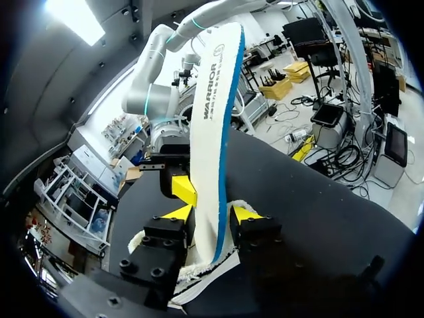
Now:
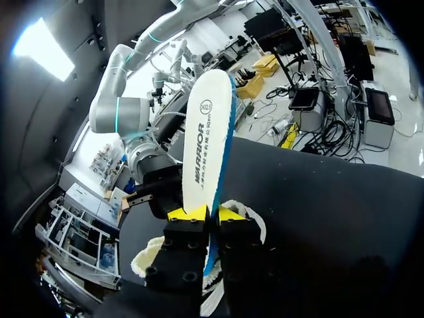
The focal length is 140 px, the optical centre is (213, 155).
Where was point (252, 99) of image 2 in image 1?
[276, 101]
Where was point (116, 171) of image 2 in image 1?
[127, 140]
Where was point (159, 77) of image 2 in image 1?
[190, 59]
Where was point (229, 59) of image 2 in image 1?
[262, 56]
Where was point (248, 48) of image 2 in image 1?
[282, 49]
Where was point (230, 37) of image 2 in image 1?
[267, 34]
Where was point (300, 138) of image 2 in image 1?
[314, 152]
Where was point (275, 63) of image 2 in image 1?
[307, 71]
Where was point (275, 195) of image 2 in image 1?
[278, 204]
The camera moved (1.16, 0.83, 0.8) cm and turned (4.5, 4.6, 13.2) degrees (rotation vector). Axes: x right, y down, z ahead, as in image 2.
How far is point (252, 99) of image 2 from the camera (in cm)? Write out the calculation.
Same point in image 1: (276, 101)
Lens distortion: too large to triangulate
Depth ≈ 201.8 cm
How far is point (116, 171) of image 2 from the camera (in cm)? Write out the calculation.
Same point in image 1: (127, 140)
Lens distortion: too large to triangulate
Depth ≈ 380.8 cm
